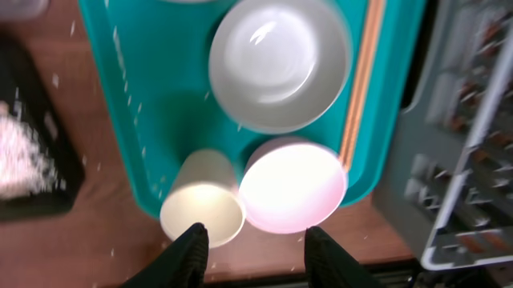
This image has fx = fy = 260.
1. Determine whether the teal tray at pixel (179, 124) is positioned to the right of the gripper in the frame.
nope
2. How far to the side of the end effector does the white bowl at pixel (280, 63) lie? Tell me briefly.
Just about 2.4 cm to the right.
3. Using the camera on my hand, how far up or down is the white bowl at pixel (280, 63) from where I point? Tell me briefly.
Shift 3.1 cm up to line up.
